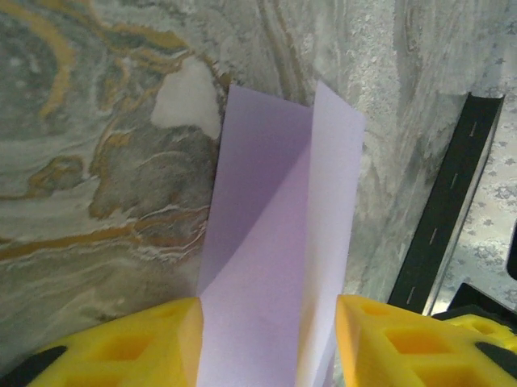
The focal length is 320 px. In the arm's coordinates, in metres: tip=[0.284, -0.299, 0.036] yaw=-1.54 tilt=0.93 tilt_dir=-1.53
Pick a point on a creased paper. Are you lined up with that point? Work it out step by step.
Creased paper: at (271, 243)
Where the gripper would land if lowered vertically: (266, 313)
Error right in the picture ≈ 0.008 m
Error up in the picture ≈ 0.019 m
Picture right, in the arm's axes = (cos(yaw), sin(yaw)) = (cos(-1.54), sin(-1.54)) = (0.031, -1.000)
Picture up, in the arm's axes = (-sin(yaw), cos(yaw)) = (1.000, 0.031)
Move = error right × picture right + error up × picture up = 0.008 × (0.031, -1.000) + 0.019 × (1.000, 0.031) = (0.019, -0.007) m
Goal = tip + move = (0.284, -0.299) + (0.019, -0.007) = (0.303, -0.306) m
Length of the move = √(0.019² + (-0.007)²) = 0.02025 m
Lined up (within 0.02 m)? 0.02025 ≥ 0.02, so no
